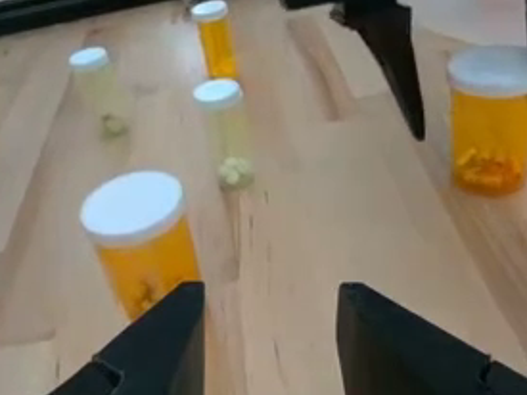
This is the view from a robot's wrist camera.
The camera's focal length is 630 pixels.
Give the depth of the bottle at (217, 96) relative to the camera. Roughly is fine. 34 cm
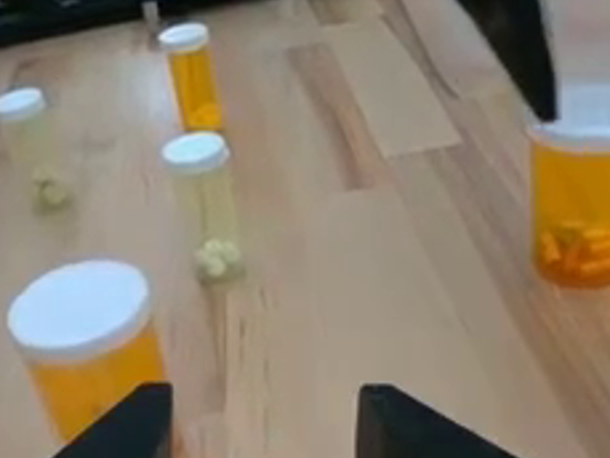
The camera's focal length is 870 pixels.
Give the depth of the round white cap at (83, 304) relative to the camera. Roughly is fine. 27 cm
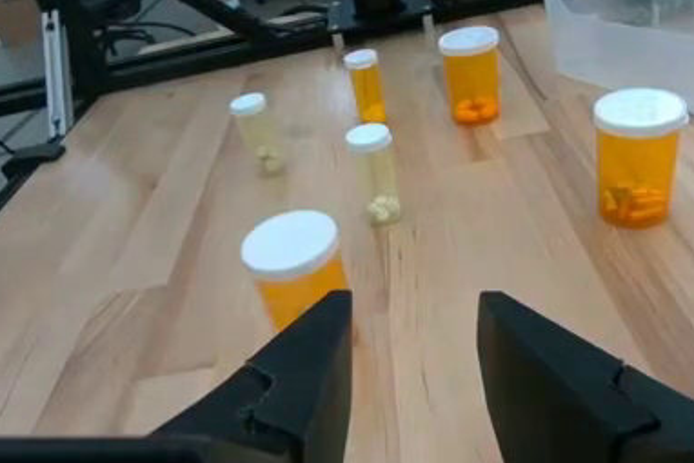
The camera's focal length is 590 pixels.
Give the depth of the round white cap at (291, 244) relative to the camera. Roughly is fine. 27 cm
